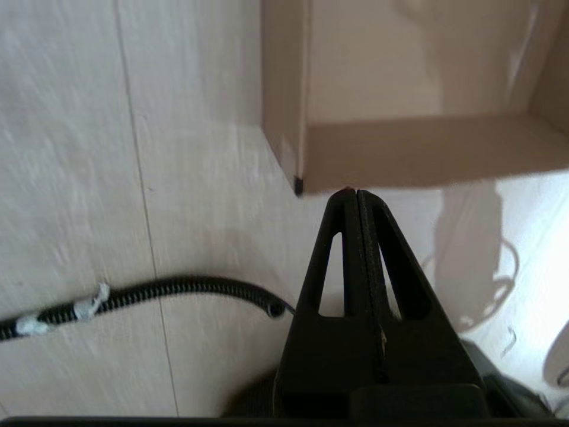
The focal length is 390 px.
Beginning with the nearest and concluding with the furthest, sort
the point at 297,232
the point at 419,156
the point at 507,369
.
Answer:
the point at 419,156 < the point at 297,232 < the point at 507,369

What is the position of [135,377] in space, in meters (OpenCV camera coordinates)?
(-0.211, 0.234, 0.567)

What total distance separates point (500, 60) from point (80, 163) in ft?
1.49

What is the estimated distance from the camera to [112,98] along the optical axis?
0.36 m

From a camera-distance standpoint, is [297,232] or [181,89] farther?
[297,232]

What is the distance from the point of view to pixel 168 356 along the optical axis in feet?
1.84

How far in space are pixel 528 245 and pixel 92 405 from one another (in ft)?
2.32

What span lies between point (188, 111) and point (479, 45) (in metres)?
0.31

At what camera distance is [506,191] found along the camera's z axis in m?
0.51

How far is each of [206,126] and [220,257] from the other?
16.6 cm

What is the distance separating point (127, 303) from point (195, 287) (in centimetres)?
8.1

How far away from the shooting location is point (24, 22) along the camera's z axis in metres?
0.32

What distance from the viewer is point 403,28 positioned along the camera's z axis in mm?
367

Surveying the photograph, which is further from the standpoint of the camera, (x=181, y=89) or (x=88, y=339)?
(x=88, y=339)

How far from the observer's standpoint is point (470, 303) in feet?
2.11

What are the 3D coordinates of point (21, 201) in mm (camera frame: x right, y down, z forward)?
(-249, -11, 391)

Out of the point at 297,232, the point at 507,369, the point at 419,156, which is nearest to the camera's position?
the point at 419,156

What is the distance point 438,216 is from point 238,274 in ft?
0.91

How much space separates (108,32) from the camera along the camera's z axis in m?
0.33

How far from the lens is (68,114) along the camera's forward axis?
359mm

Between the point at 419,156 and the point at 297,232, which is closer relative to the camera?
the point at 419,156

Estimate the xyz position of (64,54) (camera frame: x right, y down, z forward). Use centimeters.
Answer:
(-17.8, -12.9, 33.3)

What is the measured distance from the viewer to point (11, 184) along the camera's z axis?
380 millimetres
